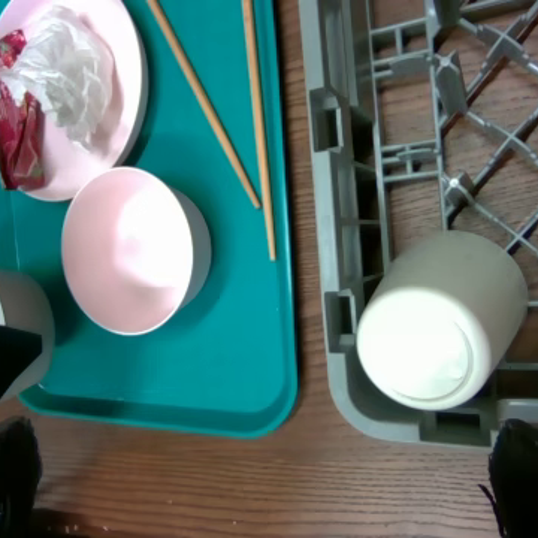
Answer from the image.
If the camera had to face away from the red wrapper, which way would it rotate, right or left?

right

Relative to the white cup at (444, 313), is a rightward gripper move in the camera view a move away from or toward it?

toward

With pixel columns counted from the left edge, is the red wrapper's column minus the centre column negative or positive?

negative

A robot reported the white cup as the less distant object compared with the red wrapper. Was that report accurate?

yes

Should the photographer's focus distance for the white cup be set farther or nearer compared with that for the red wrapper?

nearer

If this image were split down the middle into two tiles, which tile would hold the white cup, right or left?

right

